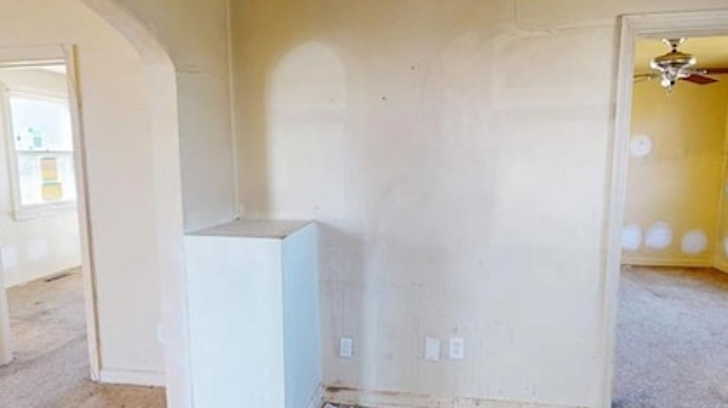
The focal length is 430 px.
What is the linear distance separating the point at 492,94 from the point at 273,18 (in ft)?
4.04

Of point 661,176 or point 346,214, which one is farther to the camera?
point 661,176

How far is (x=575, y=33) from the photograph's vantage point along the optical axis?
209 centimetres

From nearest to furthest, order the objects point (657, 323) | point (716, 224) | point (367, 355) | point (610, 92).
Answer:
point (610, 92) < point (367, 355) < point (657, 323) < point (716, 224)

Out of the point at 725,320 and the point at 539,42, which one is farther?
the point at 725,320

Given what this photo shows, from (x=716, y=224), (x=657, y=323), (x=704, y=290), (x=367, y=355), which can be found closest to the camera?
(x=367, y=355)

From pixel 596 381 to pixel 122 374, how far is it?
2818mm

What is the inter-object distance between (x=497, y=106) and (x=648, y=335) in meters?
2.48

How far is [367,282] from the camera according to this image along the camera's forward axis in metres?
2.43

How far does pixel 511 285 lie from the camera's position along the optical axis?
2.30 meters

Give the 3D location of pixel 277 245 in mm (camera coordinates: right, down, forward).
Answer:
(-383, 184, 1927)

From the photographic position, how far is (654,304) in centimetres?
406

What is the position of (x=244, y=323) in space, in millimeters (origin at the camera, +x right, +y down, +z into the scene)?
(-550, 551, 2007)

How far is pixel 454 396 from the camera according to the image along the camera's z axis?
2.42 m

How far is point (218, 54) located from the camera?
228 centimetres

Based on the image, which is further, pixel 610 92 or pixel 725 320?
pixel 725 320

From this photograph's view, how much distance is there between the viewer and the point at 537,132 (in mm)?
2177

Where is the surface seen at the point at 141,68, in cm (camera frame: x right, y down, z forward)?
(-128, -78, 251)

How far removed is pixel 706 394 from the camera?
8.37 feet

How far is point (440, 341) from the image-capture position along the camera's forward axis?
240cm

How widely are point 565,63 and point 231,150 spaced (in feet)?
5.87

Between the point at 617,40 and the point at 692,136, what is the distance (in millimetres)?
4313

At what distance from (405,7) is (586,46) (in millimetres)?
907
